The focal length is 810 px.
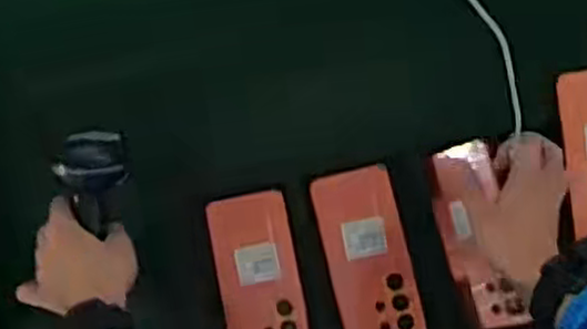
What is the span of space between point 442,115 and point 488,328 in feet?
0.648

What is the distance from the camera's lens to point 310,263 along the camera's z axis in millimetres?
759

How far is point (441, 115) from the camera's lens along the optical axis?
745 millimetres

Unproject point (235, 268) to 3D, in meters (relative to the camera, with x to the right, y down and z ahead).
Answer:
(-0.054, 0.098, 0.764)

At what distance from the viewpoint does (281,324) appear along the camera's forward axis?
29.66 inches

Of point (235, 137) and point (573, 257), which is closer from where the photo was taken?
point (573, 257)

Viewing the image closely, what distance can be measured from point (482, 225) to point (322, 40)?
0.224 metres

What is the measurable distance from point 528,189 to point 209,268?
0.996ft

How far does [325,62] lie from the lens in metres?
0.750

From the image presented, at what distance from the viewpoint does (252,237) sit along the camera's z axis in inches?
30.11

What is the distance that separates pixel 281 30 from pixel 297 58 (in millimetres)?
30

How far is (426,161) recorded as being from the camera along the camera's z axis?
2.440 feet

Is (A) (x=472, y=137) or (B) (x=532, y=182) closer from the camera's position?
(B) (x=532, y=182)

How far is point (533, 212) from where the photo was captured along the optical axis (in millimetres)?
659

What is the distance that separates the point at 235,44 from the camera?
0.765 meters

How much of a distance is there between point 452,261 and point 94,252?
1.039 ft

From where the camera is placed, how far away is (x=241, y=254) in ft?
2.510

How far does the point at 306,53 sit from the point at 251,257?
0.197 meters

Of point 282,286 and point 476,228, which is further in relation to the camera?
point 282,286

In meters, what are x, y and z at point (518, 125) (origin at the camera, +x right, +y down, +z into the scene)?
(0.180, -0.031, 0.644)

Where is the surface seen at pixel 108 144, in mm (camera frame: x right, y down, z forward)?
(-166, -18, 736)
